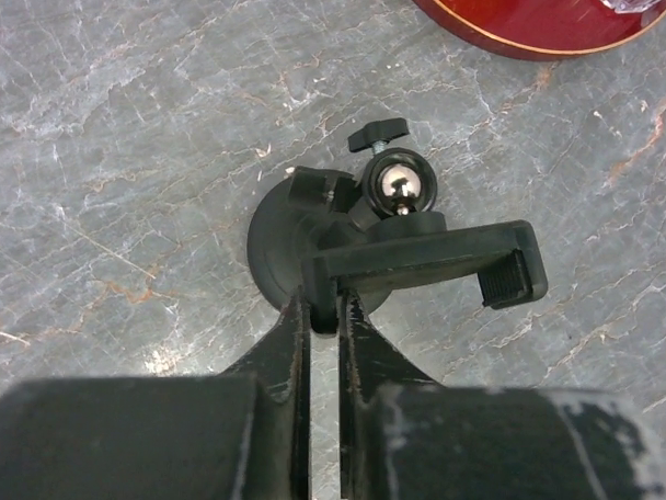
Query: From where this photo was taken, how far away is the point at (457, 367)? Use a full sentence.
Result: The camera sees the point at (457, 367) at a depth of 31.8 centimetres.
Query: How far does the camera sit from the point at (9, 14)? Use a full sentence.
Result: The camera sees the point at (9, 14) at a depth of 30.3 centimetres.
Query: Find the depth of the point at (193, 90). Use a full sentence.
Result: From the look of it, the point at (193, 90) is 31.5 centimetres from the camera.
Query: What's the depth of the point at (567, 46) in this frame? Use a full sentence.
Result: The distance from the camera to the point at (567, 46) is 36.1 centimetres.
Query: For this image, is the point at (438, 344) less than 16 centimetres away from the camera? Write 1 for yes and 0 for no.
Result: 0
